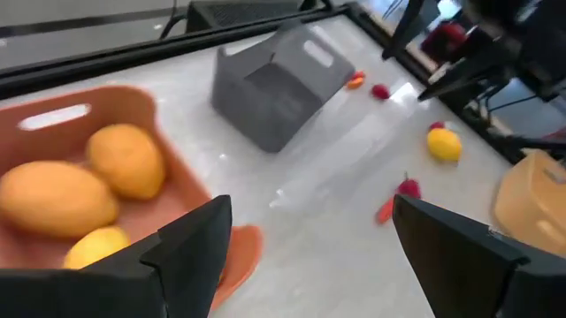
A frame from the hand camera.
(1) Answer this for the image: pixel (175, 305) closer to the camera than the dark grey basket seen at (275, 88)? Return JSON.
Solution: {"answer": true}
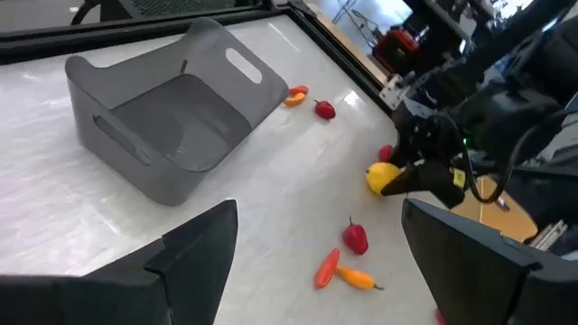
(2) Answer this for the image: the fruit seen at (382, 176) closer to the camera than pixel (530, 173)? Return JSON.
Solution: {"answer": true}
